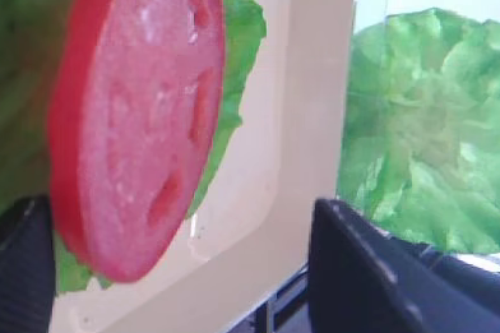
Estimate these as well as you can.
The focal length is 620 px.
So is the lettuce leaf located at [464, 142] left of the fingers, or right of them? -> right
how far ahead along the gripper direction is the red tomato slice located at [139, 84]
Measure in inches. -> 0.7
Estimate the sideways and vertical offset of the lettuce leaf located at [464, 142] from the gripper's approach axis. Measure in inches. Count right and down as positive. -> (5.2, 2.4)
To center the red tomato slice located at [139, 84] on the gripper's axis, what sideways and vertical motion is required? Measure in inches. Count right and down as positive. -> (-0.4, -0.9)
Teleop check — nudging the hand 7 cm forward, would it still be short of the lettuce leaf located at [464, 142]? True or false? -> True
